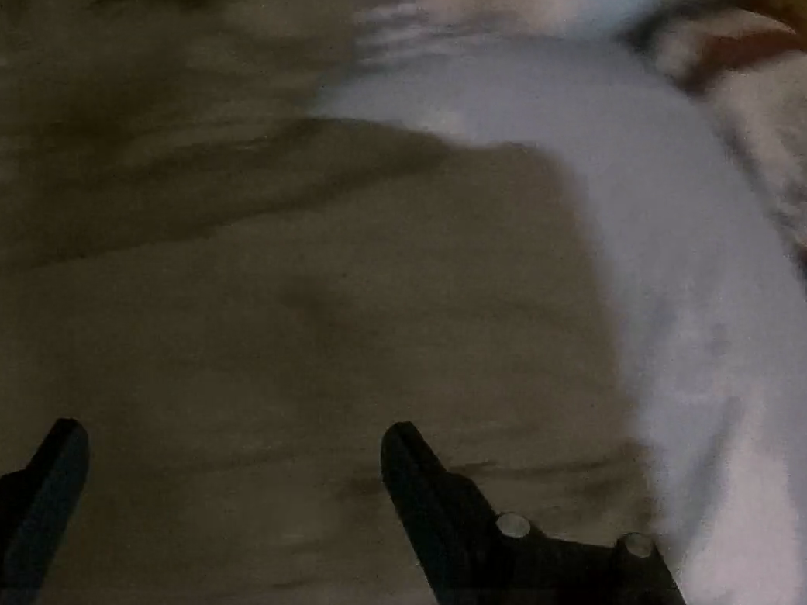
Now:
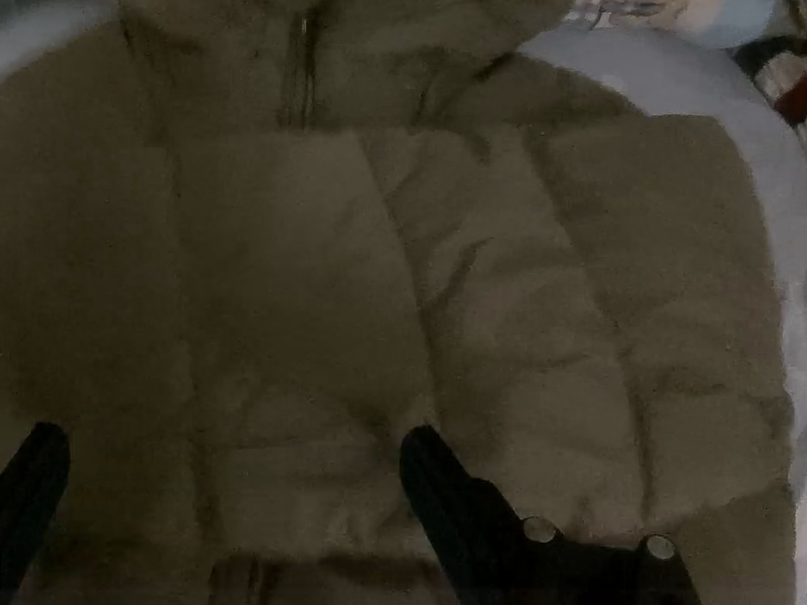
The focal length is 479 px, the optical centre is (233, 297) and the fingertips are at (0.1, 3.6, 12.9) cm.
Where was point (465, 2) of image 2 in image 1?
[232, 90]
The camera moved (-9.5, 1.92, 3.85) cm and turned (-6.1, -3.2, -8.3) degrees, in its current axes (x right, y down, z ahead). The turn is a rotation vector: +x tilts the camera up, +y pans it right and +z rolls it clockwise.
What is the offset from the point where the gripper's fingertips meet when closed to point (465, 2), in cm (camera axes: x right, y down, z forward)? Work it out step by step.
In image 1: (232, 90)
Lens distortion: too large to triangulate
Estimated depth ≈ 20.1 cm
Right of the camera ≈ 12.6 cm
Down from the camera ≈ -16.0 cm
Offset = (right, down, depth) - fingertips = (12.6, -16.0, 20.1) - (0.1, 3.6, 12.9) = (12.5, -19.6, 7.2) cm
If I closed now, would that point be between the fingertips? no
